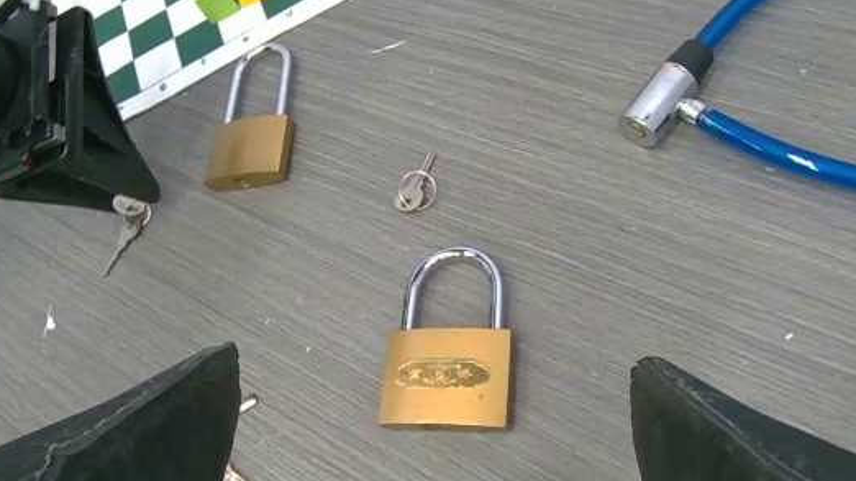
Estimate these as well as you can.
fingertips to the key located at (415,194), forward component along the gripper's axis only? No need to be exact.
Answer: Close to 9 inches.
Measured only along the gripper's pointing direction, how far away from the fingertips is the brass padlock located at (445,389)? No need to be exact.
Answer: 4 inches along the approach axis.
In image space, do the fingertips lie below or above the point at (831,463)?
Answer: The fingertips appear above the point at (831,463) in the frame.
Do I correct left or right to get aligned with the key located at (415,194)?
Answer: It's left for the key located at (415,194).
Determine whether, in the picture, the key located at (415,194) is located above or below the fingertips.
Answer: In the picture, the key located at (415,194) is above the fingertips.
